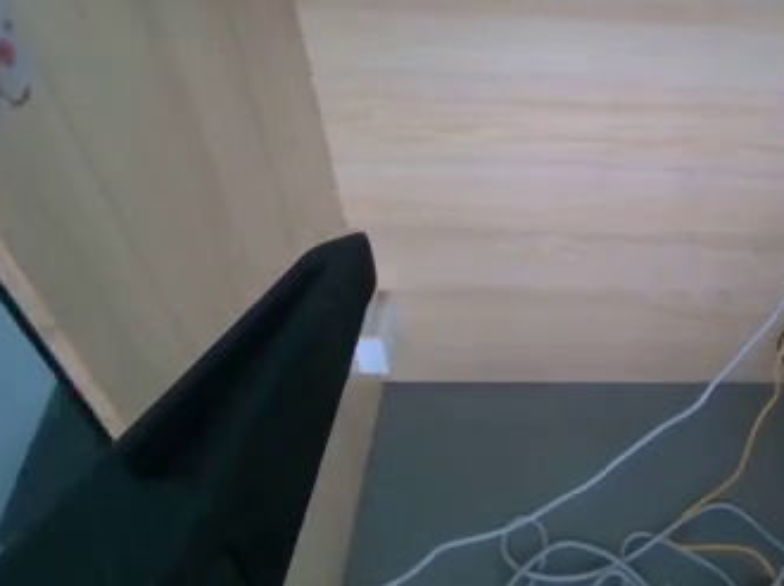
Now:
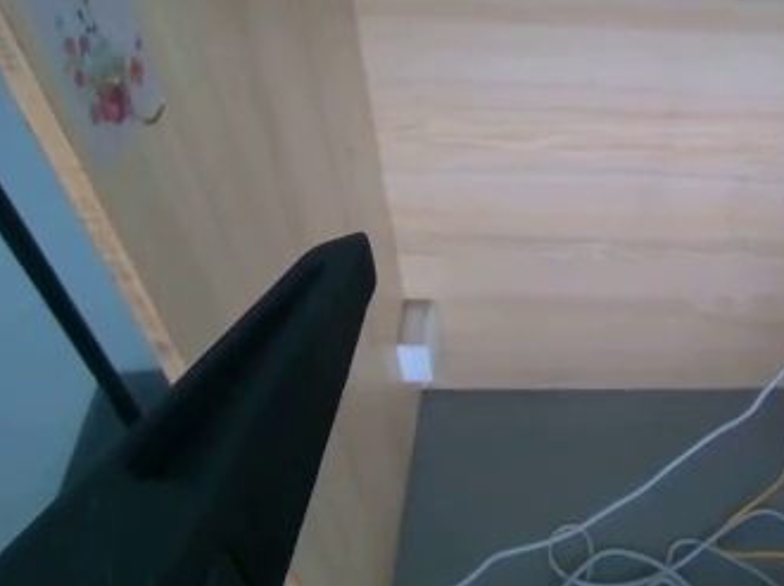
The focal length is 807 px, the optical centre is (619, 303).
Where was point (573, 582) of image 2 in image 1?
[525, 573]
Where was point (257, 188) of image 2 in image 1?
[165, 174]
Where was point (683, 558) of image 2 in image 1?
[635, 551]
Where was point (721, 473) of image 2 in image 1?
[677, 466]
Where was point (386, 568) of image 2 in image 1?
[335, 557]
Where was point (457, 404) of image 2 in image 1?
[413, 396]
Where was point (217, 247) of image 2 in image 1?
[112, 231]
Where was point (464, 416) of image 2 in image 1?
[423, 408]
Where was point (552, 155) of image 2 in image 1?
[498, 147]
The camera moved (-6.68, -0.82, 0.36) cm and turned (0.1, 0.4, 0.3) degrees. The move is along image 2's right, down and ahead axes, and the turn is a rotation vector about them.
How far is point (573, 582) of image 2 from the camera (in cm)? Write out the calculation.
In image 1: (525, 573)
Lens distortion: small
Without the rotation = (525, 573) rotated by (-0.1, -0.4, -0.3) degrees = (521, 575)
Parallax in x = 521 - 573 = -52 px
Pixels from centre = 521 - 619 = -98 px
Depth = (focal length · move right - pixels from centre · move ahead) / parallax = (807 · (-6.68) - (-98) · 0.36) / (-52) = (-5390.76 - (-35.28)) / (-52) = -5355.48 / (-52) = 103.0 cm
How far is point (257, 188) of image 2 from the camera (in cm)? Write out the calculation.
In image 1: (165, 174)
Lens distortion: small
Without the rotation = (165, 174) rotated by (-0.1, -0.4, -0.3) degrees = (157, 177)
Parallax in x = 157 - 257 = -100 px
Pixels from centre = 157 - 619 = -462 px
Depth = (focal length · move right - pixels from centre · move ahead) / parallax = (807 · (-6.68) - (-462) · 0.36) / (-100) = (-5390.76 - (-166.32)) / (-100) = -5224.44 / (-100) = 52.2 cm
